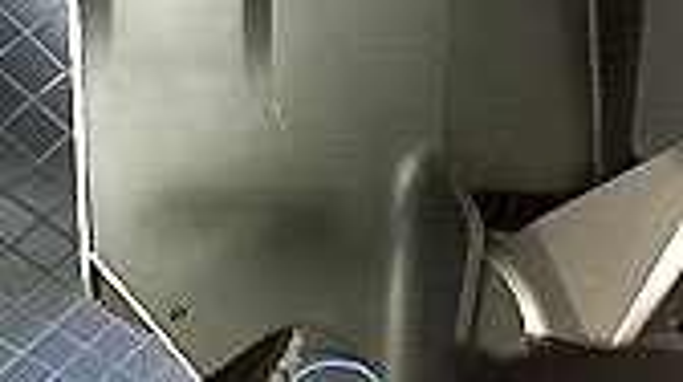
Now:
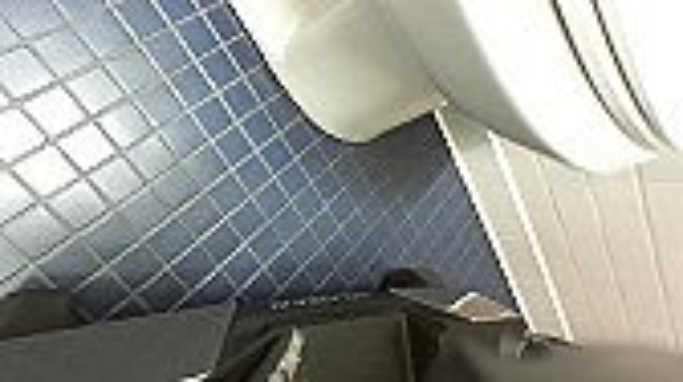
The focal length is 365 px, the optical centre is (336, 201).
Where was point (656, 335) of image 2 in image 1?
out of view
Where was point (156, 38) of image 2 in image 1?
out of view
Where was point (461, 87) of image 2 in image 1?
out of view
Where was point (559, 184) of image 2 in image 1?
out of view
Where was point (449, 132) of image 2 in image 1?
out of view
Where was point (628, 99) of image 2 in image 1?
out of view
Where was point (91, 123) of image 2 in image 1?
out of view
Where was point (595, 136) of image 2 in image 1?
out of view
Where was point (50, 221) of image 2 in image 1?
out of view
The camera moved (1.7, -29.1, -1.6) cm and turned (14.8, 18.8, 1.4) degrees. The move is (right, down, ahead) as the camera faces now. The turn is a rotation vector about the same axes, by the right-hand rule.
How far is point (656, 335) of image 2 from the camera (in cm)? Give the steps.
Same point in image 1: out of view, so can't triangulate
Depth ≈ 84.1 cm
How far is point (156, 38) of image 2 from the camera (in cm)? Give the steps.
Same point in image 1: out of view, so can't triangulate
Depth ≈ 51.0 cm
